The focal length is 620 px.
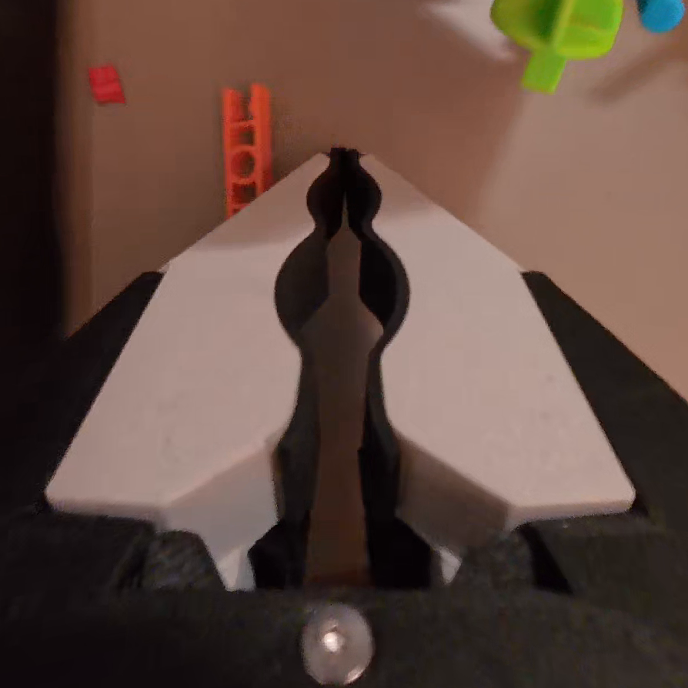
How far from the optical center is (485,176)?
0.154 meters

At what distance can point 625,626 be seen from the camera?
5.7 cm

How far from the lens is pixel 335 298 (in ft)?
0.504

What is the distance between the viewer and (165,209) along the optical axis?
0.146 meters

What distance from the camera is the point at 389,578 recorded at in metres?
0.162

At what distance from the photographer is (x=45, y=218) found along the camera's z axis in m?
0.135

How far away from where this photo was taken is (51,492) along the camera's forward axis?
0.069 m

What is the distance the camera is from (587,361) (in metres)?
0.083

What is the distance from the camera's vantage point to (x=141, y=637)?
0.056m
